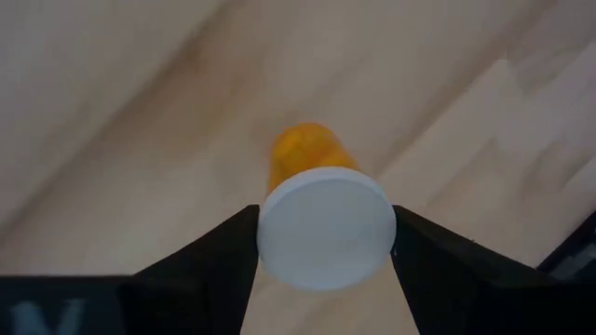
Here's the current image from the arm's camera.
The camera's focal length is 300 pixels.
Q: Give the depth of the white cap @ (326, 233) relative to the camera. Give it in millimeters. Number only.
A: 91
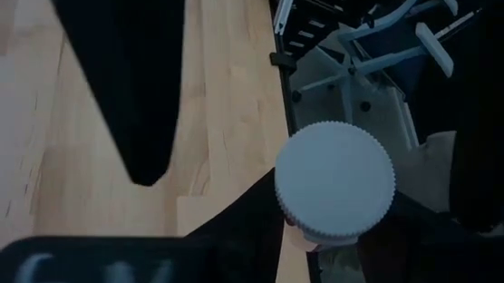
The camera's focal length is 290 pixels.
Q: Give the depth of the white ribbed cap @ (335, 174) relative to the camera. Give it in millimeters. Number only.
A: 71
